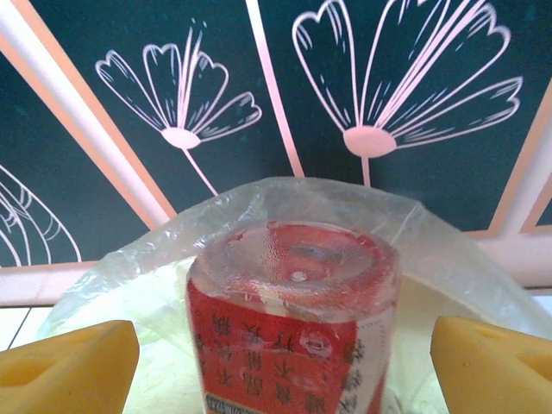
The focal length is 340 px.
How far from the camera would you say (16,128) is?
0.902ft

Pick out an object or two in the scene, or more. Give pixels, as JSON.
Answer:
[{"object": "red-labelled plastic bottle", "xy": [294, 319]}]

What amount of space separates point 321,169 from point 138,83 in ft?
0.508

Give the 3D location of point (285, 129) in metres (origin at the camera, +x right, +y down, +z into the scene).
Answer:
(0.007, -0.062, 0.261)

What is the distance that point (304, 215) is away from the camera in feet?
0.517

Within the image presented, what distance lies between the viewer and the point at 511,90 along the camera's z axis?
226 mm

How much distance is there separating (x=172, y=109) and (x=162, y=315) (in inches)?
5.90

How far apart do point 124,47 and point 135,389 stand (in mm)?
213

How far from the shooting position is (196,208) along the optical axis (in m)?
0.167

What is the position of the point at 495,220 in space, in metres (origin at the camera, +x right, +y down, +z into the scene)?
(0.214, 0.009, 0.329)

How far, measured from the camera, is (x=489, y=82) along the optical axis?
0.222 metres

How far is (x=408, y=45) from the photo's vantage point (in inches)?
8.14

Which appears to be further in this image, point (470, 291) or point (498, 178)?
point (498, 178)

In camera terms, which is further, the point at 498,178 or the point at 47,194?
the point at 47,194

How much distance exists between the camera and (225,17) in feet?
0.658

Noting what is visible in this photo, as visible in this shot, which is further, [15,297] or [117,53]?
[15,297]

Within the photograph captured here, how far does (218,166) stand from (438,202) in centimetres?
20.4

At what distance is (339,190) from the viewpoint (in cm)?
15.8
